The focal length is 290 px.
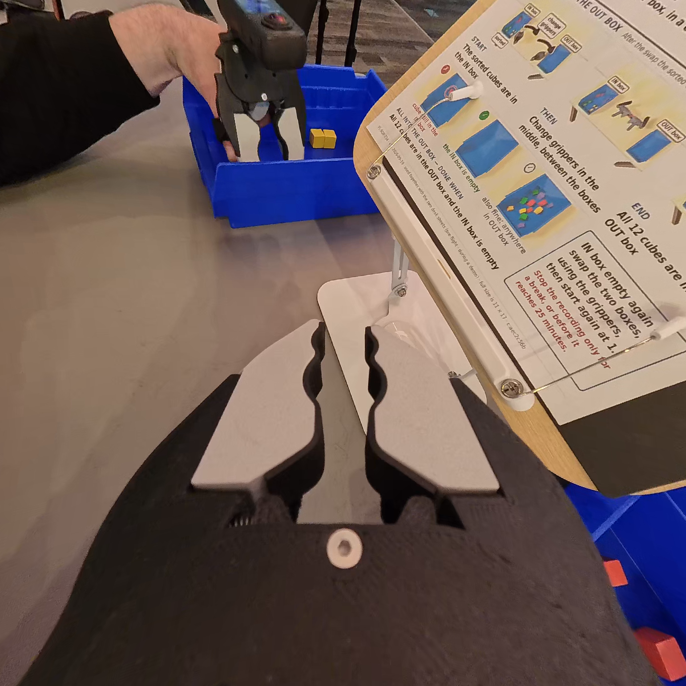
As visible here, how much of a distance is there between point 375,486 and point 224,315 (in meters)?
0.316

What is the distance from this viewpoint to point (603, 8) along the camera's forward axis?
0.183 metres

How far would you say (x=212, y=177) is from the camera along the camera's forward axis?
36.7 centimetres

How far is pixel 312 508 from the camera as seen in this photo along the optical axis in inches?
10.98

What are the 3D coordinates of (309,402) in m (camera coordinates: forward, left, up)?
(0.084, 0.010, -0.017)

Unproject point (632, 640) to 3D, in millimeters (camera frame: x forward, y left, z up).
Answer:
(44, -44, -45)

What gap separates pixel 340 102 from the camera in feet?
1.616

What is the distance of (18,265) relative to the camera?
12.67 inches

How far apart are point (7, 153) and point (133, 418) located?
0.339 metres

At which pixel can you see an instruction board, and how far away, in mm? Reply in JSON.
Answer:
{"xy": [561, 221], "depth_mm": 184}

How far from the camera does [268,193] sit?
36.7 centimetres

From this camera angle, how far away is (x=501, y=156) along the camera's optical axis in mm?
205

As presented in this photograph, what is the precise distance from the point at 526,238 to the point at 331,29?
3568mm

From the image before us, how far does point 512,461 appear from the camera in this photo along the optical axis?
0.226 feet

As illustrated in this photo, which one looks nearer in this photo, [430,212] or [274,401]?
[274,401]

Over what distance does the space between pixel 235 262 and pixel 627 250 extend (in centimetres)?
37.6

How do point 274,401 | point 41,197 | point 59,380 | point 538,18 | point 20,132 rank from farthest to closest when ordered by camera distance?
point 41,197
point 20,132
point 59,380
point 538,18
point 274,401

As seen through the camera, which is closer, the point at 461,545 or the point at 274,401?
the point at 461,545
